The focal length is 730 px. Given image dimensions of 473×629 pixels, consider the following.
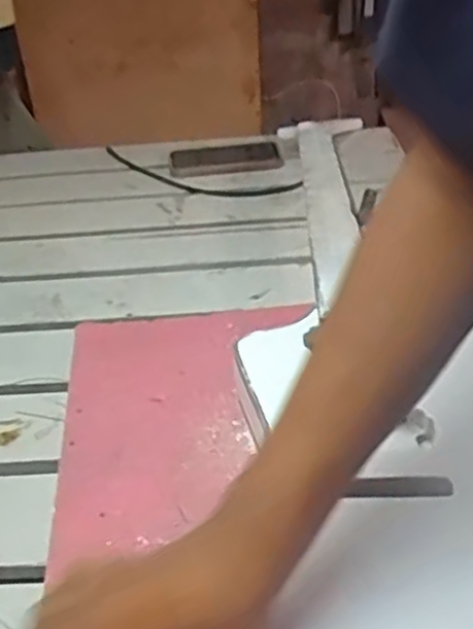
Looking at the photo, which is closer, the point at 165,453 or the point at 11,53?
the point at 165,453

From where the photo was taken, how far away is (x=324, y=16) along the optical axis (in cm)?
229.8

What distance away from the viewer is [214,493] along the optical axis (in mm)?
536

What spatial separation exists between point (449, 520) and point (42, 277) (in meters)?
0.55

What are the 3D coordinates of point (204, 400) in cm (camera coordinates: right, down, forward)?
(-2.8, 7.5, 63.2)

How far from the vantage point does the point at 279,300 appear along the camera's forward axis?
0.77 meters

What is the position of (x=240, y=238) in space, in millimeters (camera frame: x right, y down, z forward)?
(5, -93, 896)

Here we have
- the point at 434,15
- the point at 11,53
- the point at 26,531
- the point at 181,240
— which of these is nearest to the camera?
the point at 434,15

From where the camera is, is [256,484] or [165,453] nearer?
[256,484]

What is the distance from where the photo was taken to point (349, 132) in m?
1.15

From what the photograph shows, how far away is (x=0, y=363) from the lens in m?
0.70

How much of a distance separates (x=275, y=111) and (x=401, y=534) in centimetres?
205.9

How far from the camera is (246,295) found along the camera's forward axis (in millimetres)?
783

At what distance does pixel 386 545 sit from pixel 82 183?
0.76 meters

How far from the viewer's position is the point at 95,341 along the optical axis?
71.8 centimetres

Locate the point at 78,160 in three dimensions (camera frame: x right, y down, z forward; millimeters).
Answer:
(-243, -237, 1121)

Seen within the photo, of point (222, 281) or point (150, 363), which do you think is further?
point (222, 281)

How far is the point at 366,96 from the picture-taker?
2.38 meters

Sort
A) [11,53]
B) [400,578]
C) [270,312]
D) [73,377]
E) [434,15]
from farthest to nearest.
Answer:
[11,53] > [270,312] > [73,377] > [400,578] > [434,15]

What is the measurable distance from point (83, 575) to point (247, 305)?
426 millimetres

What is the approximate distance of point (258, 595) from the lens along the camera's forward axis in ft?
1.14

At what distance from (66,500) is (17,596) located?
77mm

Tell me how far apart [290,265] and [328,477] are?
0.48 meters
